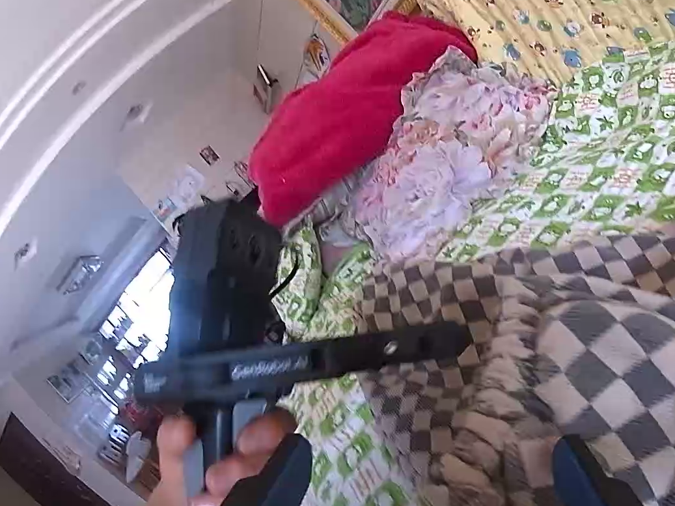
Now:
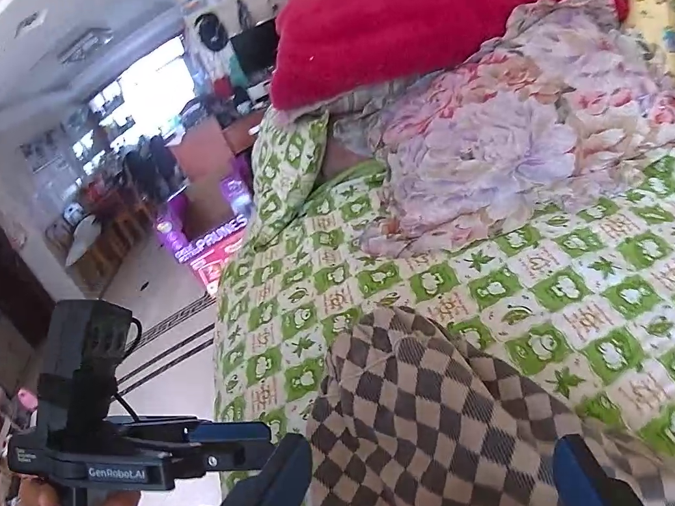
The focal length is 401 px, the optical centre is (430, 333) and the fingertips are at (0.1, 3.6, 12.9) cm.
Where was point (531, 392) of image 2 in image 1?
[501, 273]
